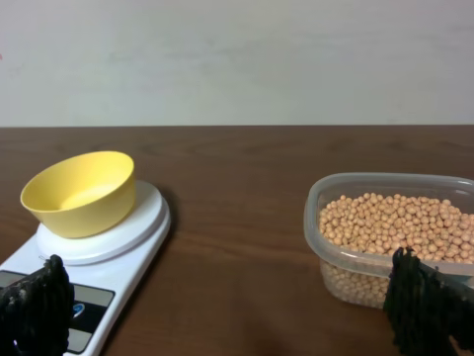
Which border of the frame, right or left, lies furthest from the pale yellow bowl @ (x=79, y=196)?
=> right
If air were blown at the pale yellow bowl @ (x=79, y=196) from the outside inward toward the photo's middle, which way would the pale yellow bowl @ (x=79, y=196) be pushed, right or left?
=> right
